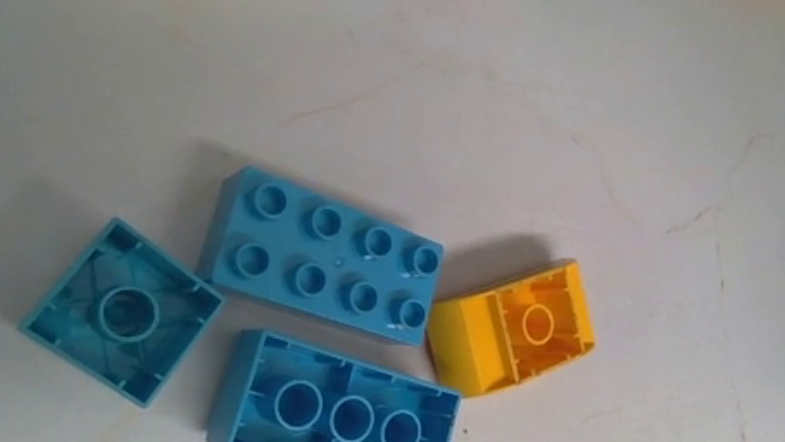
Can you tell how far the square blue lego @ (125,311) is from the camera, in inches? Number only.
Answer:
6.1
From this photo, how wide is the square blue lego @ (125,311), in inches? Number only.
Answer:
1.2
